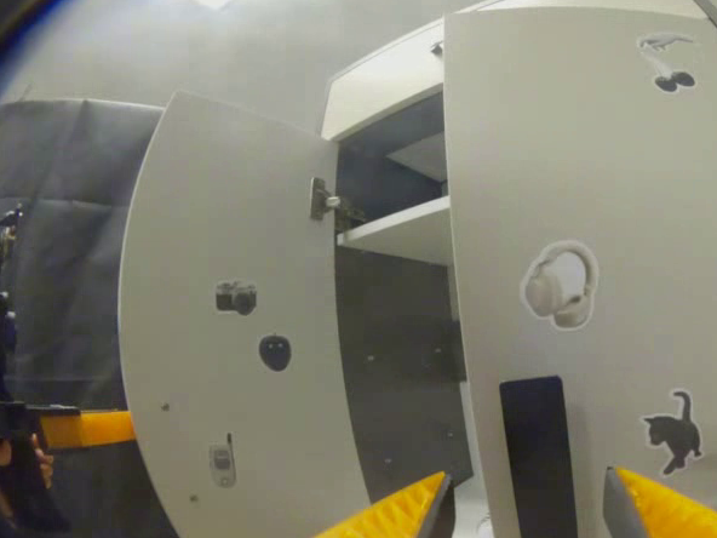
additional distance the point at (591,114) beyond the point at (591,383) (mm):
36
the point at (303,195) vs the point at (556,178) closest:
point at (556,178)
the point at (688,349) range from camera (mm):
181
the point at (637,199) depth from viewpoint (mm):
223
